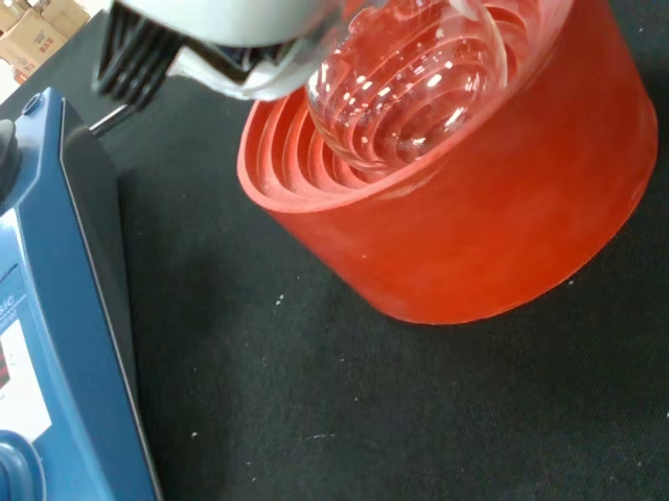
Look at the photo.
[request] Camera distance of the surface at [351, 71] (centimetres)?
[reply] The surface at [351, 71] sits about 15.2 cm away.
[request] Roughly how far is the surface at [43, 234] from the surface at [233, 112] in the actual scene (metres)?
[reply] Roughly 0.125 m in a straight line.
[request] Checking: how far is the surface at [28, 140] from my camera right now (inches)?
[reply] Close to 11.6 in.
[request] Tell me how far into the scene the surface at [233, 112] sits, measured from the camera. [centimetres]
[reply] Roughly 31.6 cm from the viewpoint.
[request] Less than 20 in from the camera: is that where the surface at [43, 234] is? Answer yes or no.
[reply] Yes.
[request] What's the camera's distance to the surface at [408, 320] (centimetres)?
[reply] Looks like 16.6 cm.
